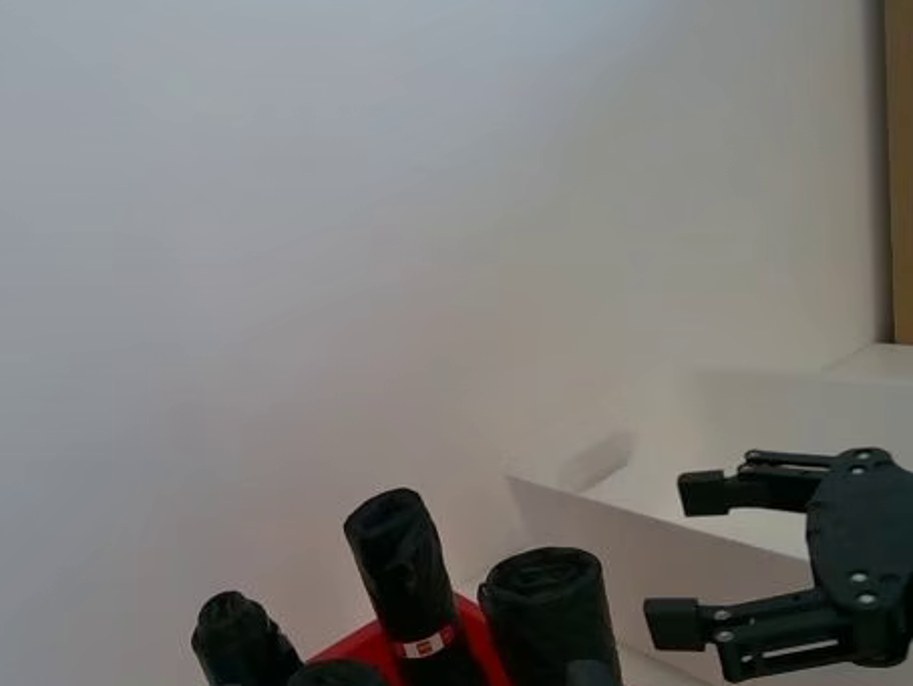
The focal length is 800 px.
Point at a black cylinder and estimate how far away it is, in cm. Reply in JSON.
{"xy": [391, 532], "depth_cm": 39.3}
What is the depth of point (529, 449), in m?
0.560
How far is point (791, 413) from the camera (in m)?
0.539
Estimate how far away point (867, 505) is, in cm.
26.6
